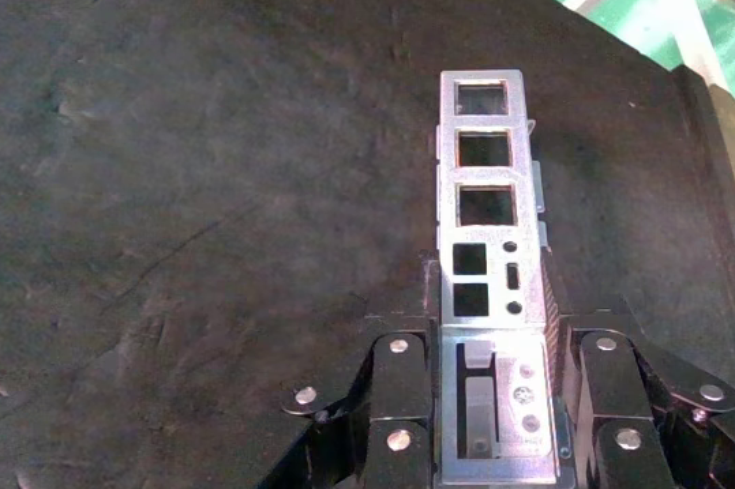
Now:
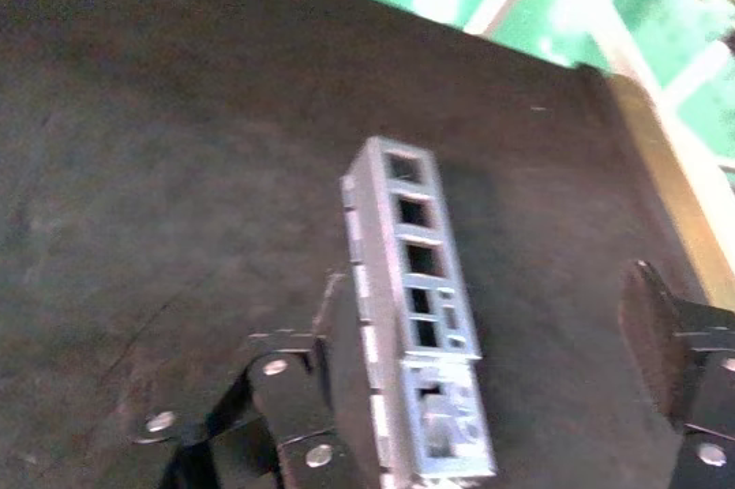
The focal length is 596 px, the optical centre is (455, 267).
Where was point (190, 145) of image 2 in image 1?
[257, 58]
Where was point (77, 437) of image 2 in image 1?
[63, 373]
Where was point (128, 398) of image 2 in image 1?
[133, 337]
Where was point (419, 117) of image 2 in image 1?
hidden
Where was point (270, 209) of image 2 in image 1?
[335, 149]
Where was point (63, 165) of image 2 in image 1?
[110, 49]
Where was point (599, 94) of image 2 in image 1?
[696, 102]
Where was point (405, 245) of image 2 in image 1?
moved
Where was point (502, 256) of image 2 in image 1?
[576, 256]
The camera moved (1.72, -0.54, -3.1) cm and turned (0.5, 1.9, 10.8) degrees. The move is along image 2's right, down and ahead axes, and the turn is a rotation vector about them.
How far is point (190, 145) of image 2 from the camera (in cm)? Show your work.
Same point in image 1: (257, 58)
Lens distortion: small
Corrected for the turn = (257, 58) rotated by (-0.5, -1.9, -10.8) degrees = (200, 104)
Shift in y = 104 - 145 = -41 px
Pixels from centre = 104 - 267 = -163 px
Depth = (focal length * move down - pixels from centre * move ahead) / shift = (596 * (-0.54) - (-163) * (-3.1)) / (-41) = (-321.84 - 505.3) / (-41) = -827.14 / (-41) = 20.2 cm
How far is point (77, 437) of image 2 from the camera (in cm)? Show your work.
Same point in image 1: (63, 373)
Lens distortion: small
Corrected for the turn = (63, 373) rotated by (-0.5, -1.9, -10.8) degrees = (62, 456)
Shift in y = 456 - 437 = 19 px
Pixels from centre = 456 - 267 = 189 px
Depth = (focal length * move down - pixels from centre * move ahead) / shift = (596 * (-0.54) - 189 * (-3.1)) / 19 = (-321.84 - (-585.9)) / 19 = 264.06 / 19 = 13.9 cm
